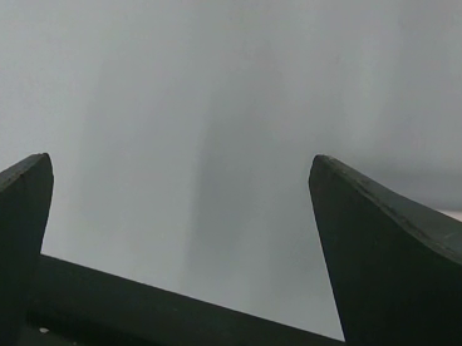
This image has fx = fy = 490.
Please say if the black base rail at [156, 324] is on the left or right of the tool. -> left
